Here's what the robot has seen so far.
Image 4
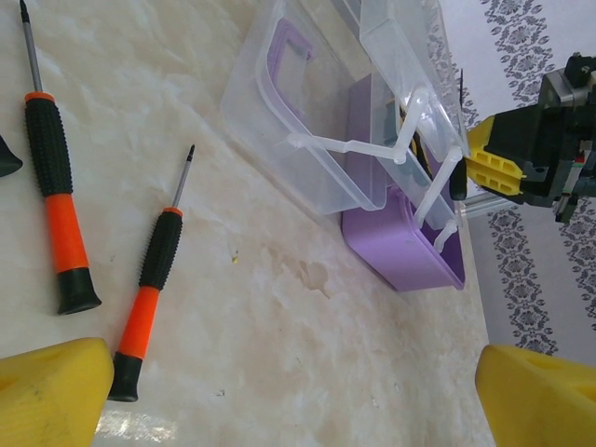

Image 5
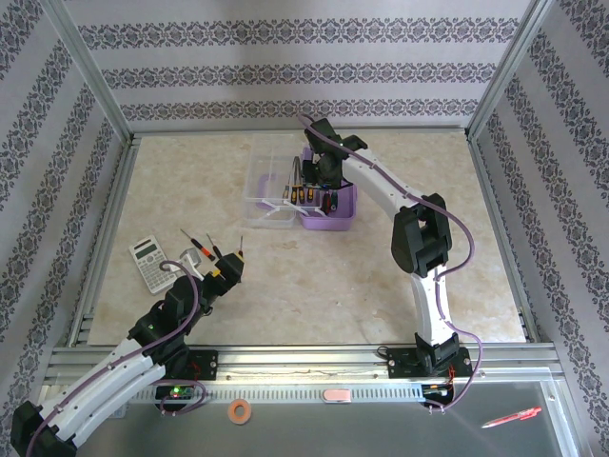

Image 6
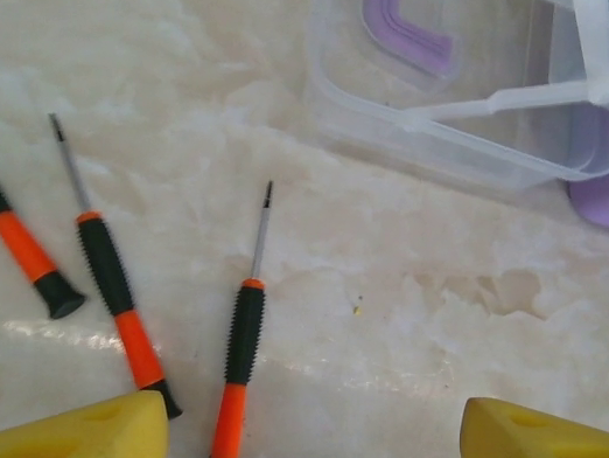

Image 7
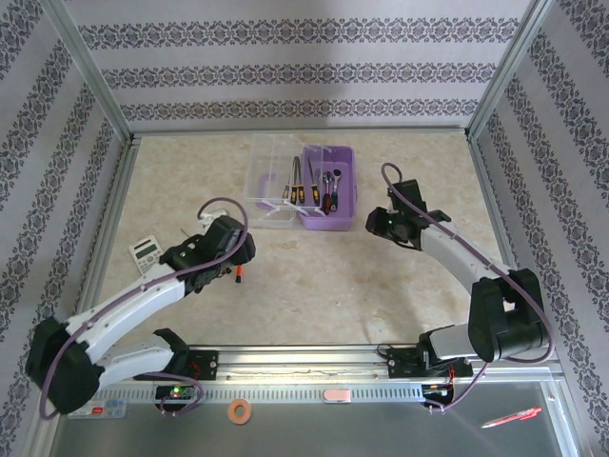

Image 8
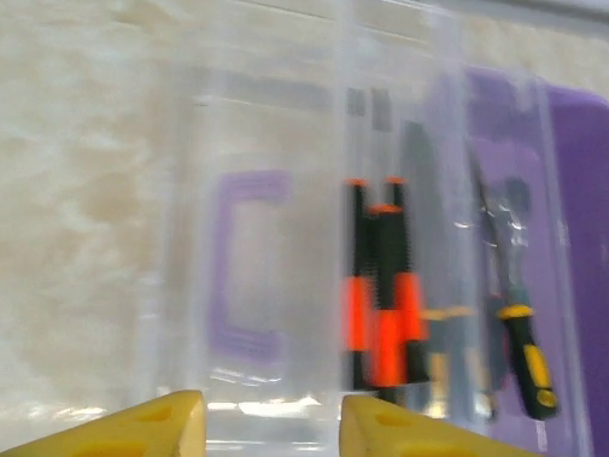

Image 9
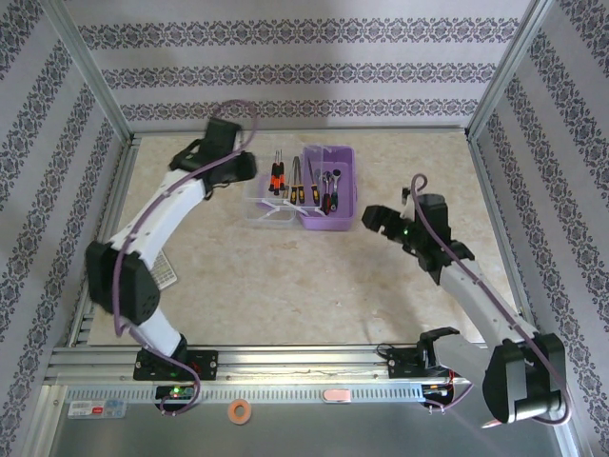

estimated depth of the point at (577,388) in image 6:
24.1 cm
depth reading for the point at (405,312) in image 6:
23.0 cm
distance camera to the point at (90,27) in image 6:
23.0 cm
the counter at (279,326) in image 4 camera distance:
25.2 cm
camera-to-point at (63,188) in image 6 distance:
20.9 cm
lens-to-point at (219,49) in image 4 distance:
28.1 cm
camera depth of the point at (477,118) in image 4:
72.1 cm
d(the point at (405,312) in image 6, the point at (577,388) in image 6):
10.7 cm
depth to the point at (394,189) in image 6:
24.5 cm
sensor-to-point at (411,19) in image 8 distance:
42.3 cm
